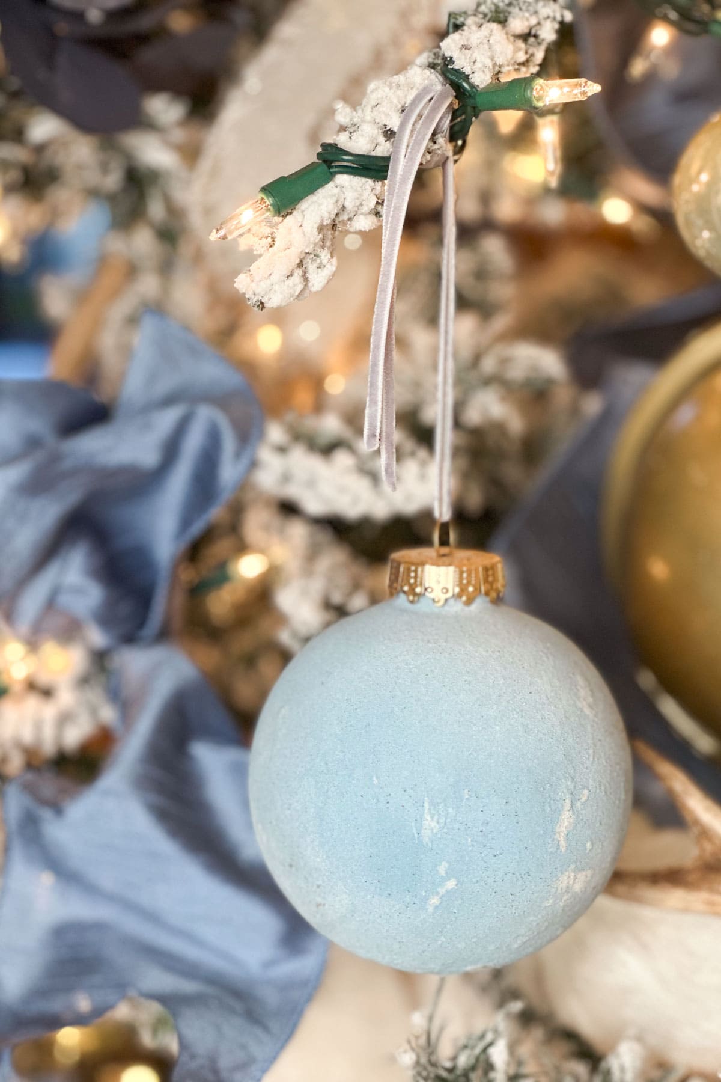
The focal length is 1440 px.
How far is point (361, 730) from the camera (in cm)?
30.0
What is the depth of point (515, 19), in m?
0.301
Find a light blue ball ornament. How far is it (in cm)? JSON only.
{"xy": [441, 776], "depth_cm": 29.4}
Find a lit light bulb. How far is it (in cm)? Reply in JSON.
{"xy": [550, 147], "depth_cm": 31.4}
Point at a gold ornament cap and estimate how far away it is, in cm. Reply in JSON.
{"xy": [446, 574], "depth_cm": 31.8}
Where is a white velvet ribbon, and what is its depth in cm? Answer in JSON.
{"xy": [383, 315], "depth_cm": 29.0}
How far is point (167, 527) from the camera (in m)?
0.421
